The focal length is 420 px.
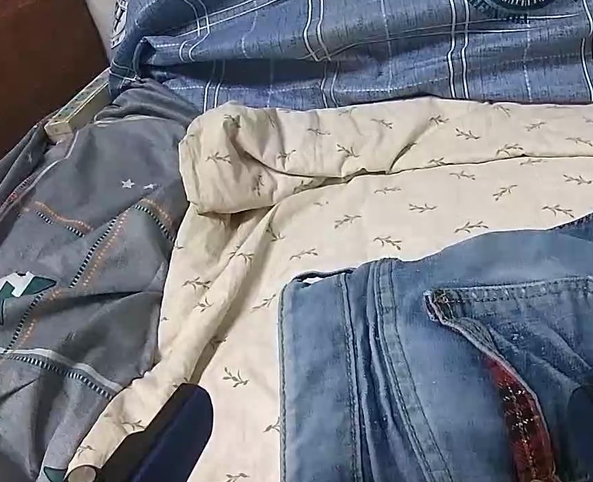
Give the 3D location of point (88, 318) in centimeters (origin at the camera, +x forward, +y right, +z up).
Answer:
(32.4, -18.2, -6.2)

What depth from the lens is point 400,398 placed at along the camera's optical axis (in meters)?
0.187

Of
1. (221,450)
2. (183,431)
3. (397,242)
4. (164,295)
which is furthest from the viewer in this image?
(164,295)

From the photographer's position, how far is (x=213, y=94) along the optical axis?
0.516 metres

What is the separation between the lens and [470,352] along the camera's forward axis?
183 millimetres

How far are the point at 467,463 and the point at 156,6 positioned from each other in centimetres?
59.0

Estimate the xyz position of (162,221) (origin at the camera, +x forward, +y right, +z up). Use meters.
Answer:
(0.396, -0.132, 0.020)

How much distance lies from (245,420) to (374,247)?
17.1 cm

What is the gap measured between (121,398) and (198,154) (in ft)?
0.782

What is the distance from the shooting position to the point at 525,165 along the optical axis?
341mm

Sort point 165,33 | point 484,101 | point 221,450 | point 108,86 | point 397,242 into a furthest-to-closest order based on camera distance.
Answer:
1. point 108,86
2. point 165,33
3. point 484,101
4. point 397,242
5. point 221,450

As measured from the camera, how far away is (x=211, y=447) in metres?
0.258

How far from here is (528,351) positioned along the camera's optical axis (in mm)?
177

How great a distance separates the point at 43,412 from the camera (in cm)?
26.0

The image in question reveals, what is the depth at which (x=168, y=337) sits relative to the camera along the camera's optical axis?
34.4 centimetres

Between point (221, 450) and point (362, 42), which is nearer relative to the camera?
point (221, 450)

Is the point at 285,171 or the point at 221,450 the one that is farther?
the point at 285,171

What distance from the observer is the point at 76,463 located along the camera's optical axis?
0.224 meters

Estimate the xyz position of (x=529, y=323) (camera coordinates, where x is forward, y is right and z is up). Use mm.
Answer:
(188, 119, -42)

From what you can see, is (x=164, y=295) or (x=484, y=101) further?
(x=484, y=101)

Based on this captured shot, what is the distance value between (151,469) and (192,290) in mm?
290

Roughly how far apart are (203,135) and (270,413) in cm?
27.7

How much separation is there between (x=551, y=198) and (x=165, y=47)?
47.6 centimetres
